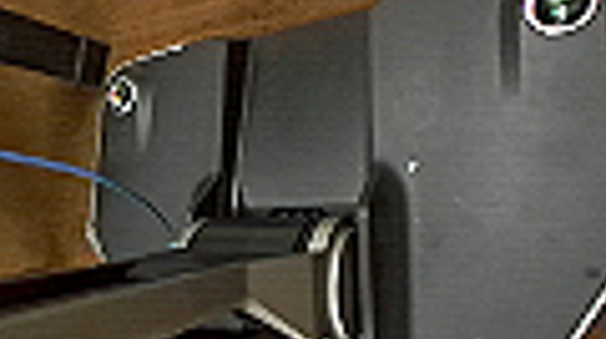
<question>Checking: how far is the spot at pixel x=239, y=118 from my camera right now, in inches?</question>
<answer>23.4in</answer>
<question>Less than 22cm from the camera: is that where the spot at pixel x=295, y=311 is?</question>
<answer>no</answer>
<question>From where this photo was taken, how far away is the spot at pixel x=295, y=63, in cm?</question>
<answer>58.9cm</answer>
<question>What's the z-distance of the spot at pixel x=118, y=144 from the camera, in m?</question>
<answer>0.655m</answer>
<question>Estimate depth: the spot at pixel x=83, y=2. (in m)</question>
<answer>1.040m</answer>
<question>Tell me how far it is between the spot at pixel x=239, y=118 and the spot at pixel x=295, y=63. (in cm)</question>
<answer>10.1cm</answer>
